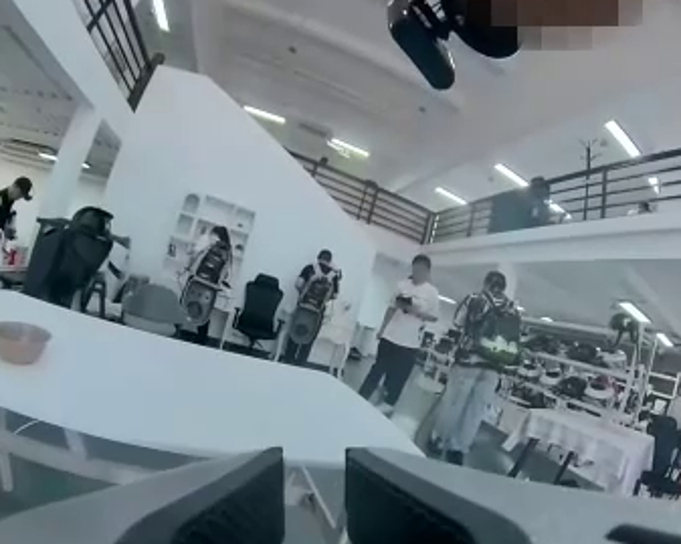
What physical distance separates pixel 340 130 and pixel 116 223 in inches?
164.44

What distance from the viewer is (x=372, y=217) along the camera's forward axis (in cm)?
575.9

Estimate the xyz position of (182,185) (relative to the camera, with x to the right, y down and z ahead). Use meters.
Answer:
(-1.865, -1.080, 3.329)

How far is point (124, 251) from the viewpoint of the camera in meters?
2.965

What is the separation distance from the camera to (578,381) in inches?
111.79

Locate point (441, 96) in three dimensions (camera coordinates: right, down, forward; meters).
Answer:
(1.895, -3.251, 5.212)

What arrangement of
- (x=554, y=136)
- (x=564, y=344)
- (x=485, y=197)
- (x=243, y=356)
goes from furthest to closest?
(x=485, y=197) → (x=554, y=136) → (x=564, y=344) → (x=243, y=356)

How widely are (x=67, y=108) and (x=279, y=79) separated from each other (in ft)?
12.042

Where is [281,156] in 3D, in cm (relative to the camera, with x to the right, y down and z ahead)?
(-74.3, -152.1, 384.3)

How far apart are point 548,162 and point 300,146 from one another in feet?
13.932

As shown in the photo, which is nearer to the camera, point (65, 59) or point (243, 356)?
point (243, 356)

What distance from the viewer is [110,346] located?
58.9 centimetres

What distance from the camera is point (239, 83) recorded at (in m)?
4.975

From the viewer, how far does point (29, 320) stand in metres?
0.511

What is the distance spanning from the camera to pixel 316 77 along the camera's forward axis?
207.78 inches

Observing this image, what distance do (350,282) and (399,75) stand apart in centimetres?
377.8

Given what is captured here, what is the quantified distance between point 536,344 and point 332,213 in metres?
3.211

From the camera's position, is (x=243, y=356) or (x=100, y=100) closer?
(x=243, y=356)

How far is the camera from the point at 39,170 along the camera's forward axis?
3382 millimetres

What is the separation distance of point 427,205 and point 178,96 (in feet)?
15.870

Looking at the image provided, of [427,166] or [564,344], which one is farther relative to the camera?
[427,166]

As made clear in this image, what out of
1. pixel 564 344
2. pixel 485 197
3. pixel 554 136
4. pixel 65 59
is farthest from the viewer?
pixel 485 197

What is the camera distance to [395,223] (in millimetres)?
5917
